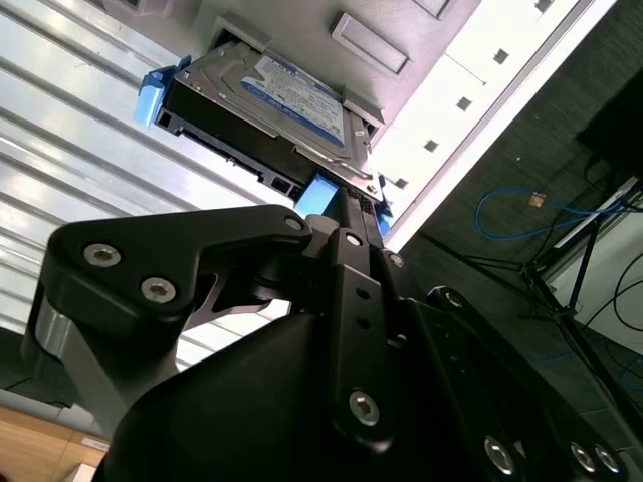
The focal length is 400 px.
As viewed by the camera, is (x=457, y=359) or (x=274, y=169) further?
(x=274, y=169)

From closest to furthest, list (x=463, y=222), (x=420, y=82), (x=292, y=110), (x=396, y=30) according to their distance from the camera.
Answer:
1. (x=292, y=110)
2. (x=396, y=30)
3. (x=420, y=82)
4. (x=463, y=222)

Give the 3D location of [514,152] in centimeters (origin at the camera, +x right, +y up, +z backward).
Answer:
(57.6, 25.7, -117.2)

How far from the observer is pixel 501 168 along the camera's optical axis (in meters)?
1.200

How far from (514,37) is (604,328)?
147.5 cm

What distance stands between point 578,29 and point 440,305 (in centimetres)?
27.7

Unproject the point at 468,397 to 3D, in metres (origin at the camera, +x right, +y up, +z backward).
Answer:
(0.028, -0.030, -0.074)

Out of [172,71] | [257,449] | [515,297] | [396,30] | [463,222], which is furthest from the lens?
[515,297]

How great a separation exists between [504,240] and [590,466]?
1386mm

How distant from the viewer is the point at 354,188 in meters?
0.174

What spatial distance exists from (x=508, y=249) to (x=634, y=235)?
348 millimetres

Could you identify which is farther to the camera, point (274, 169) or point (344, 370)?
point (274, 169)

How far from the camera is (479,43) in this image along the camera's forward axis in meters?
0.283

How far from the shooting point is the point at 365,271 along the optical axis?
11.1 centimetres

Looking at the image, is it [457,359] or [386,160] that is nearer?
[457,359]

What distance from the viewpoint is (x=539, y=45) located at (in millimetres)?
282

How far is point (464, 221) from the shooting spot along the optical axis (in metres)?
1.304

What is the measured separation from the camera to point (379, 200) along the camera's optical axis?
17.9cm

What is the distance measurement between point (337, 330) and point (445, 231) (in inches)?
51.65

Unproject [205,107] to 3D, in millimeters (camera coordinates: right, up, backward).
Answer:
(-46, 52, -158)

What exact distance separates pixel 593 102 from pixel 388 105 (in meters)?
1.090

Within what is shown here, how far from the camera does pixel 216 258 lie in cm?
9.3

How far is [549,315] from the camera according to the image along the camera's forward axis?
3.537 feet
